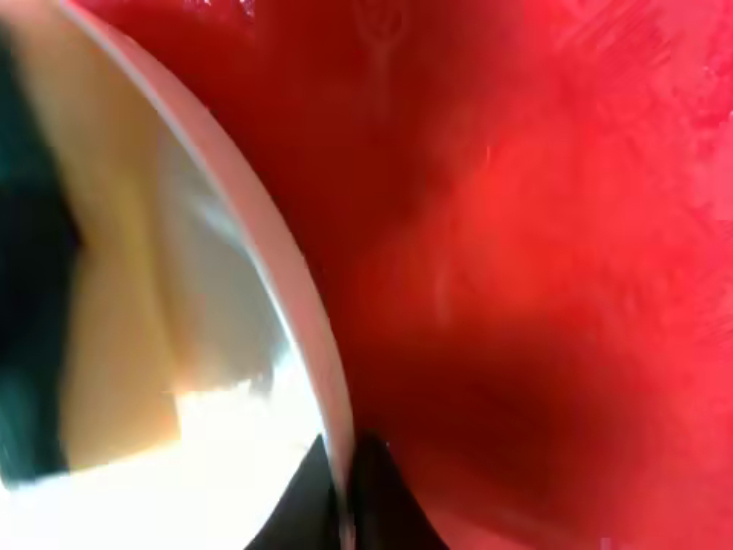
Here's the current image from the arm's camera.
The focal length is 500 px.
Point [519, 469] sits 80 millimetres from the camera.
Along the camera's viewing axis, the red tray at pixel [597, 229] is 65 millimetres out.
Looking at point [675, 225] and point [283, 391], the camera sits closer to point [675, 225].
